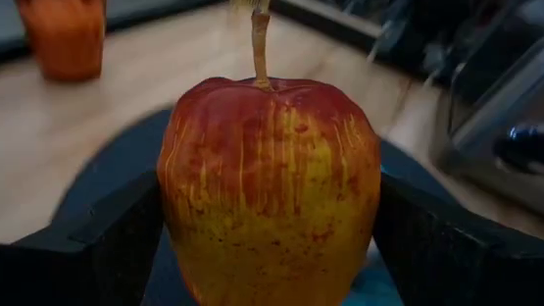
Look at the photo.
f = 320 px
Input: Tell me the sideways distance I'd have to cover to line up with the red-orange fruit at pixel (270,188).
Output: Left by 3 millimeters
